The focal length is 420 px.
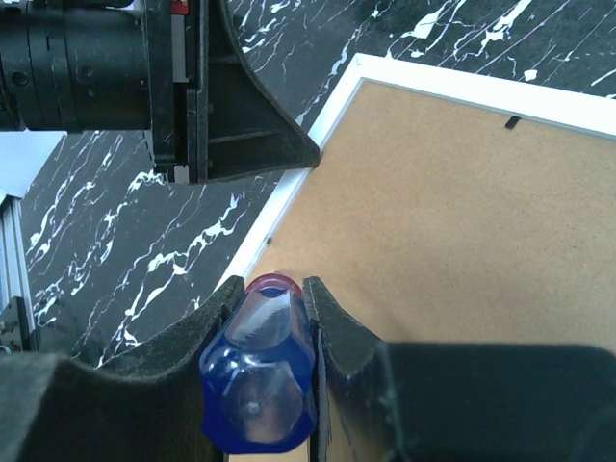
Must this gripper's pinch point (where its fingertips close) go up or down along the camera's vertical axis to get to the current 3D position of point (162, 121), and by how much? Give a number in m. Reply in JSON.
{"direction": "up", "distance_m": 0.070}

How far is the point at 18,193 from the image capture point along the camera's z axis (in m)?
0.618

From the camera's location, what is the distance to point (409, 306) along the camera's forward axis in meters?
0.202

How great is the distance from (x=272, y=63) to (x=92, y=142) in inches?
11.58

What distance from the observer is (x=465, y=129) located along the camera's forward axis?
0.216 meters

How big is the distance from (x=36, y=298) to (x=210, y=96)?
0.399m

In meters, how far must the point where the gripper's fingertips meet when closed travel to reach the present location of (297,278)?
0.099

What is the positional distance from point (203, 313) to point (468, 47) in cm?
22.0

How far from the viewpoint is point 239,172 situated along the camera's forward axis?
237 millimetres

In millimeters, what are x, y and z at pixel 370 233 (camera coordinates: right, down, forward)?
(33, 1, 229)

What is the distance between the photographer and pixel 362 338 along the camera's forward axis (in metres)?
0.088

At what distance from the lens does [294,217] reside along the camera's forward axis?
0.871 ft

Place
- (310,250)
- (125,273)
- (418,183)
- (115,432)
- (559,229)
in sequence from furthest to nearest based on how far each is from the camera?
(125,273), (310,250), (418,183), (559,229), (115,432)

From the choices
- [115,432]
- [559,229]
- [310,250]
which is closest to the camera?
[115,432]

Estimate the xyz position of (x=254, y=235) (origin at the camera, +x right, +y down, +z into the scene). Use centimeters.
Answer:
(-3.7, 0.3, 28.3)

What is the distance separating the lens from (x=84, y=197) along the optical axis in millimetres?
477

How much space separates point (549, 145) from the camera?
190 mm

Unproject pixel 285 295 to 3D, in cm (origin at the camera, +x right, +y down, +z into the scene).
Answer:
(-0.7, 1.9, 12.2)

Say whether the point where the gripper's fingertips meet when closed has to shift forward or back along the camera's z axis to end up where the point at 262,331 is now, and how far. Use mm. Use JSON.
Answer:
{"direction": "back", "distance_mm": 55}

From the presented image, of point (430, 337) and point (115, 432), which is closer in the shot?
point (115, 432)

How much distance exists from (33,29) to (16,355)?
0.188 m

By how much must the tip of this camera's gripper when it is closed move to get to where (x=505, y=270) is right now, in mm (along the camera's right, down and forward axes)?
(98, -2, 34)

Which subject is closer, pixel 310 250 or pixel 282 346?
pixel 282 346

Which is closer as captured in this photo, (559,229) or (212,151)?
(559,229)

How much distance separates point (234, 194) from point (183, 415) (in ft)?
0.874

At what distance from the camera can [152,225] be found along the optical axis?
0.374 m

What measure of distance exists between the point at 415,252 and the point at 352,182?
2.38 inches
